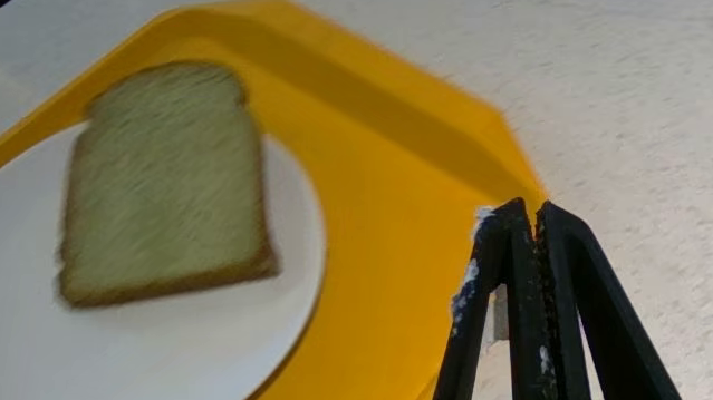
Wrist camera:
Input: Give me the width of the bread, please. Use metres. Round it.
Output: 0.11
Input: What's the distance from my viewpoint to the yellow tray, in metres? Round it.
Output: 0.43
